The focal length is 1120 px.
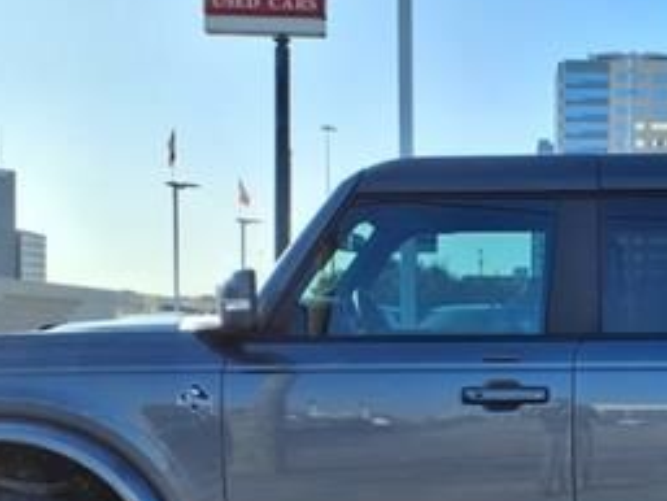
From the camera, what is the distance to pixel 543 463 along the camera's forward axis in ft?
11.6

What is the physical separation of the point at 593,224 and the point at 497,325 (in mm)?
469

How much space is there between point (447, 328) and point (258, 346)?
2.07 feet

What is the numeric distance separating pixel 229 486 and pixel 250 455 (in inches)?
5.0

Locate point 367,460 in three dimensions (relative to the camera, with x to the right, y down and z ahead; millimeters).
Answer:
(106, 681, 3638)

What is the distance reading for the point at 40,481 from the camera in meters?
4.15

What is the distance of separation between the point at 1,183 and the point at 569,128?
34453 millimetres

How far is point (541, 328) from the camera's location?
3.65 metres

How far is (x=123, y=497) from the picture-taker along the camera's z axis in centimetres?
378

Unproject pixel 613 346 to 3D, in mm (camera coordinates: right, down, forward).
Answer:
(899, 304, 3542)

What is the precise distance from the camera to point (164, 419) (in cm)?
379

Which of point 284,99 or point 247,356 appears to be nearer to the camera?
point 247,356

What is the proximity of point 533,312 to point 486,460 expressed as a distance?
519mm

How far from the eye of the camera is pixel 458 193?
12.7ft

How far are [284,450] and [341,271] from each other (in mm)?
635

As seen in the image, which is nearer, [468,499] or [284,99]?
[468,499]

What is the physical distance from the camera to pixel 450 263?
3.82 metres

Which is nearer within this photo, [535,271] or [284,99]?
[535,271]

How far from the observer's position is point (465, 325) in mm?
3732

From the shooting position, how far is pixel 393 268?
152 inches

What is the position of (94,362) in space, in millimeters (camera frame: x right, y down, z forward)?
(-776, 376, 3880)
